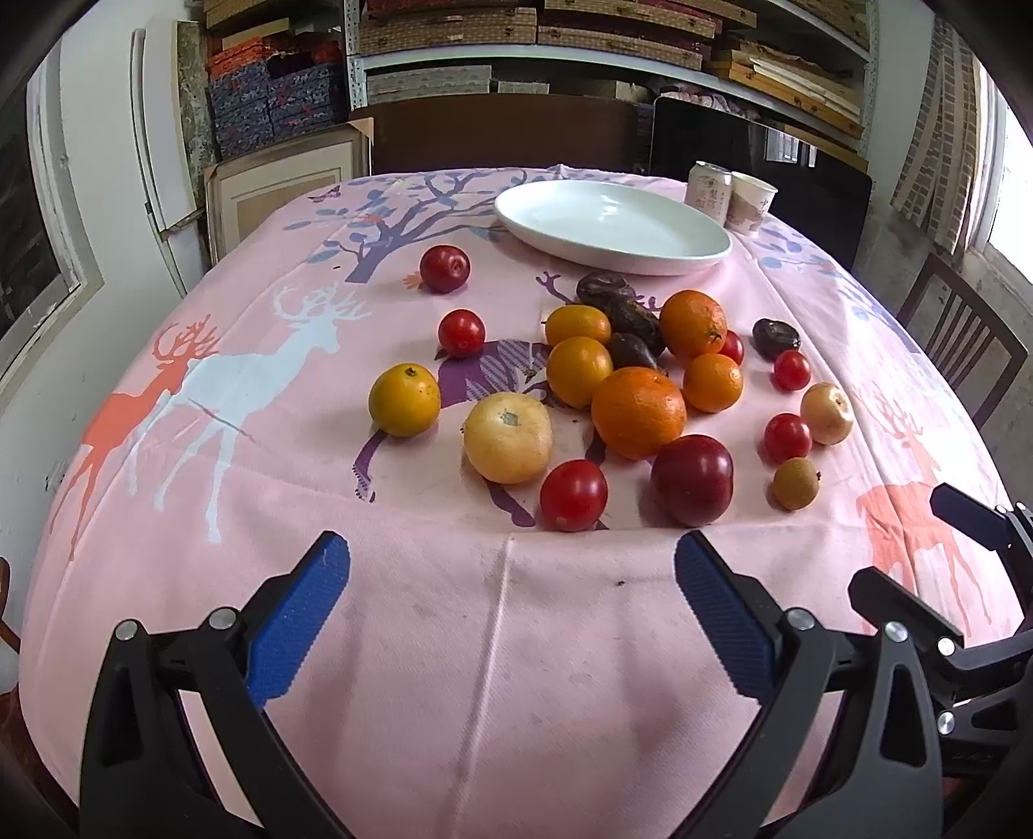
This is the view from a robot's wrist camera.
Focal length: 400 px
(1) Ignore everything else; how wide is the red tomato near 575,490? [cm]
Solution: 2.8 centimeters
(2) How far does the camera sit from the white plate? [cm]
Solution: 40.5 centimeters
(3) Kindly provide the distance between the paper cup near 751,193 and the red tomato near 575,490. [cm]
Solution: 51.5 centimeters
